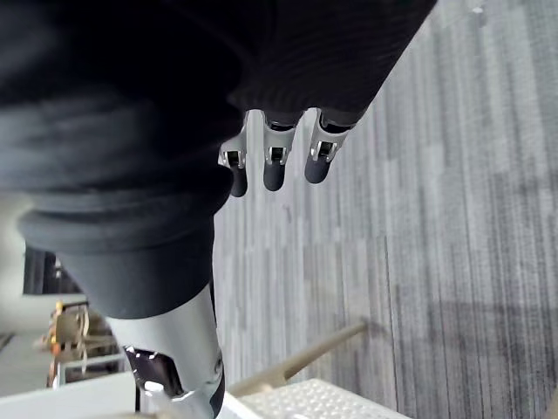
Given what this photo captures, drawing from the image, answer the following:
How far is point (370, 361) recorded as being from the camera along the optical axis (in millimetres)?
706

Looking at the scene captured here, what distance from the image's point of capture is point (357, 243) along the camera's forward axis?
76.1 cm

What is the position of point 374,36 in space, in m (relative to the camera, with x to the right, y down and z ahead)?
(0.024, -0.044, 0.063)

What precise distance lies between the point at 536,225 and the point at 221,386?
0.62 metres

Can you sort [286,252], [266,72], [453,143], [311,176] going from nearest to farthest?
[266,72], [311,176], [453,143], [286,252]

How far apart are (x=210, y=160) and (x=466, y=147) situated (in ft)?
2.24

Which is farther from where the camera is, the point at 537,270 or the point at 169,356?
the point at 537,270

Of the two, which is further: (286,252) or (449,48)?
(286,252)

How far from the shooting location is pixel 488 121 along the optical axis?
1.764 ft

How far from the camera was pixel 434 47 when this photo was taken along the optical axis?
0.63 metres

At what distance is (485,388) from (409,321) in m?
0.17

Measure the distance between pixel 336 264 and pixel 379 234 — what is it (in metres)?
0.17

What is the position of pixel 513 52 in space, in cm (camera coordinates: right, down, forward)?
(47.2, -32.8, 50.7)

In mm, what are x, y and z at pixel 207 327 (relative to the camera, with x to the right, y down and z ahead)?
(-22, 36, 89)

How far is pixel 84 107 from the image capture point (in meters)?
0.04

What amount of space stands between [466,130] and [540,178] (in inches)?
6.55

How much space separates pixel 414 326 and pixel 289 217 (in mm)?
546

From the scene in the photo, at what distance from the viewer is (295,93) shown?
0.07m

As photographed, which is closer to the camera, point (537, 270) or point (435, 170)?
point (537, 270)

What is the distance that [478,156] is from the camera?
0.55 metres

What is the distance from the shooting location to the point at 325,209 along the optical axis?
876 millimetres

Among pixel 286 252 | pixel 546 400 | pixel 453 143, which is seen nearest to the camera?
pixel 546 400

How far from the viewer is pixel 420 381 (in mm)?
601
